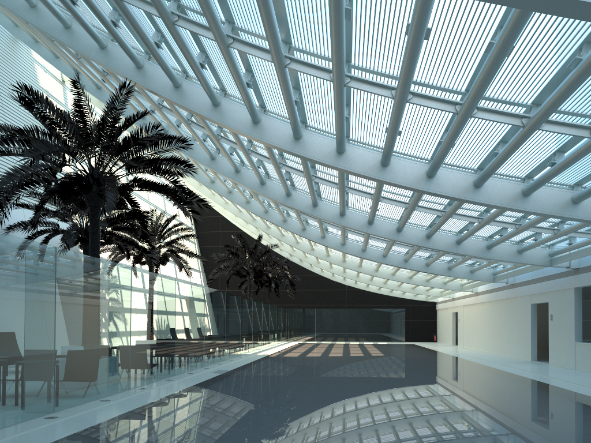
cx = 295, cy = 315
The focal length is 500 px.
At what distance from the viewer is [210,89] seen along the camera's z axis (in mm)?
10016

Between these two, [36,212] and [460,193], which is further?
[36,212]

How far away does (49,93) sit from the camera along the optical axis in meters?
22.4

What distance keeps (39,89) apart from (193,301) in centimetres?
1373

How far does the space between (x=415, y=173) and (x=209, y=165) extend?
8.84m

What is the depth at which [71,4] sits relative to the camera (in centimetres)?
958

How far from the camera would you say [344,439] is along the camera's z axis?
645 cm

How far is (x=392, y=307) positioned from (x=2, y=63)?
3014 cm

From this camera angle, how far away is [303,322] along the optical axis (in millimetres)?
40179

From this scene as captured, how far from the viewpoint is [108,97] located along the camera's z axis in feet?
57.0

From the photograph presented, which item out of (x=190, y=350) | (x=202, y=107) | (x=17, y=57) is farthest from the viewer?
(x=17, y=57)

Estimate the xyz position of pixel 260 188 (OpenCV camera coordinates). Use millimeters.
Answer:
(-1184, -4211, 16783)

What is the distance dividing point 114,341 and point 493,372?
37.0ft

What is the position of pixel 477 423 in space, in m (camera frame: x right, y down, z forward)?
(2.73, 1.62, 7.55)

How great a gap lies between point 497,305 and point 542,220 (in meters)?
13.4

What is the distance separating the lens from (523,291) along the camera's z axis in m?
20.6

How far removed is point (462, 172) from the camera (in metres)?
10.2

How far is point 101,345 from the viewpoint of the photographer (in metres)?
9.53

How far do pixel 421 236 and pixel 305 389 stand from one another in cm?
754

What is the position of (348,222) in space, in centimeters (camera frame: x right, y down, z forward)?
(173, -302, 1646)

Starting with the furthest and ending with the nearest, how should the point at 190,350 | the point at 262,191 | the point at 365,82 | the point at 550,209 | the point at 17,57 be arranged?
1. the point at 17,57
2. the point at 262,191
3. the point at 190,350
4. the point at 550,209
5. the point at 365,82

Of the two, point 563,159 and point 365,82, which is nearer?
point 365,82

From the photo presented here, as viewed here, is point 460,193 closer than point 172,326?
Yes
